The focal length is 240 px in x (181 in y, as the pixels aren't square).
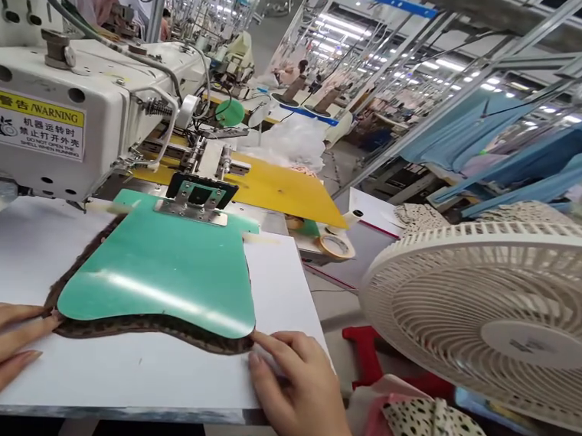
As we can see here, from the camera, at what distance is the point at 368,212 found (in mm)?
1403

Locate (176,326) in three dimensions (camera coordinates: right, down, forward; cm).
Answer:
(-12.8, 16.3, 26.0)

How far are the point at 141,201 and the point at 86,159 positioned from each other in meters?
0.17

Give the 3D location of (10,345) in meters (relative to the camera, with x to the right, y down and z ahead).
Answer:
(-0.219, 0.139, 0.148)

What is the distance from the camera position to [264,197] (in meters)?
0.58

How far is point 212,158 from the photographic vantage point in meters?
0.42

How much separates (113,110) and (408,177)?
441.7 centimetres

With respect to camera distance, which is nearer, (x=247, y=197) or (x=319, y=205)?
(x=247, y=197)

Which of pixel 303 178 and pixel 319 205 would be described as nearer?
pixel 319 205

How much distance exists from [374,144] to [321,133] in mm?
4971

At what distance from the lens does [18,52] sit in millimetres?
115

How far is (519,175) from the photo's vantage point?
205.5 cm

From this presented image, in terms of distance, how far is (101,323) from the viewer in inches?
8.58

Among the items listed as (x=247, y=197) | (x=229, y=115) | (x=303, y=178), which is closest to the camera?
(x=247, y=197)

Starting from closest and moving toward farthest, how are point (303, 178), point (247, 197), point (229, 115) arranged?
point (247, 197) → point (229, 115) → point (303, 178)

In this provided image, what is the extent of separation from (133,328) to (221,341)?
0.10m

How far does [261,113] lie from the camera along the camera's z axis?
76.6cm

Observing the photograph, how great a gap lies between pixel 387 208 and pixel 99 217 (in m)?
1.49

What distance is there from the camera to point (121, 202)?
12.06 inches

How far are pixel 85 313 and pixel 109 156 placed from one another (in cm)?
20.6

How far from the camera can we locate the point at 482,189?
6.880 ft

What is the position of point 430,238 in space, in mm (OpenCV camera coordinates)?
(173, 32, 389)
